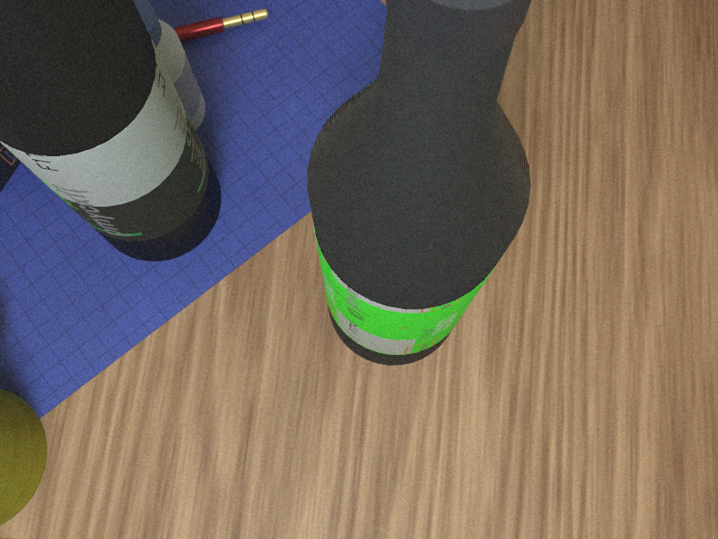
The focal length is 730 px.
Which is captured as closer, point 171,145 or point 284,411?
point 171,145

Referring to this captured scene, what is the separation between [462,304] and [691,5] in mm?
319

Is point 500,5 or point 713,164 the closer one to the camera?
point 500,5

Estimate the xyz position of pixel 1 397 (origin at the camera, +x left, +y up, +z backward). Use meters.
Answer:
(0.186, -0.067, -0.381)

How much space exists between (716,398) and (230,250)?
0.29m

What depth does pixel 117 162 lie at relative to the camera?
1.005 ft

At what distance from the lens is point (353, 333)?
363mm

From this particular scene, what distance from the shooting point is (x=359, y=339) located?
1.199ft

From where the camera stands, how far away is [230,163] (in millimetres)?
449

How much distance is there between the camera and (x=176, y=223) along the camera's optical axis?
15.38 inches

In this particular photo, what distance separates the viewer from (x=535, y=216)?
17.38 inches

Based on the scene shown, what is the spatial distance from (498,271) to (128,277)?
8.59 inches

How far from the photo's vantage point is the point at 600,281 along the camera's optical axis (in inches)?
16.96

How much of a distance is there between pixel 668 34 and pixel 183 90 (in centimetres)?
31.1

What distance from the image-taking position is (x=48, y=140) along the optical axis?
0.901ft

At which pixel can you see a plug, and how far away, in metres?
(217, 25), 0.465 metres

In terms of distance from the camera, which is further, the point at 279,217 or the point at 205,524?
the point at 279,217

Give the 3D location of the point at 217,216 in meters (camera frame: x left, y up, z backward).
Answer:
(0.085, 0.032, -0.439)
